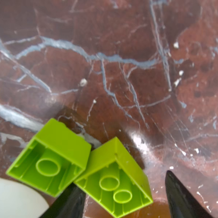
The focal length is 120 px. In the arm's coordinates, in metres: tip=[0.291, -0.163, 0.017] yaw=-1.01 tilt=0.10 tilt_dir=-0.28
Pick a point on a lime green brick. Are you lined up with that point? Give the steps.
Lime green brick: at (113, 175)
Going straight down, the gripper lands at: (124, 179)
Gap right in the picture ≈ -0.008 m
Gap up in the picture ≈ 0.018 m
Picture right, in the arm's axes = (cos(yaw), sin(yaw)) = (cos(-1.01), sin(-1.01)) = (0.532, -0.847)
Picture up, in the arm's axes = (-sin(yaw), cos(yaw)) = (0.847, 0.532)
Move = gap right × picture right + gap up × picture up = -0.008 × (0.532, -0.847) + 0.018 × (0.847, 0.532) = (0.011, 0.016) m
Target = tip + move = (0.291, -0.163) + (0.011, 0.016) = (0.302, -0.147) m
Length of the move = √(0.011² + 0.016²) = 0.019 m
Lined up (within 0.02 m)? 0.019 < 0.02, so yes
